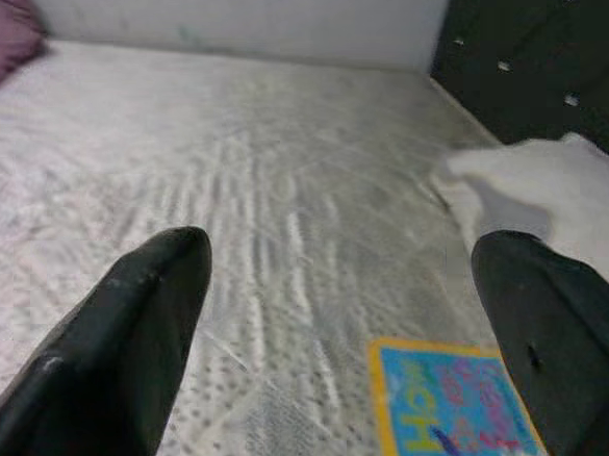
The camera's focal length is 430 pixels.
Does pixel column 549, row 102 or the book near column 448, row 411 sit farther from the camera?
Answer:
pixel column 549, row 102
depth of pixel column 334, row 122
[inches]
Answer:
42.6 inches
What's the range from the camera to pixel column 542, row 340? [inches]
Answer:
2.8 inches
I need to know: is pixel column 589, row 294 nearer the camera than pixel column 243, row 310 is?
Answer:
yep
At what distance from the camera does pixel column 528, row 270 appear? [inches]
Answer:
3.1 inches
Please tell me the depth of pixel column 593, row 5 as seen from the camera. [inches]
Answer:
32.3 inches
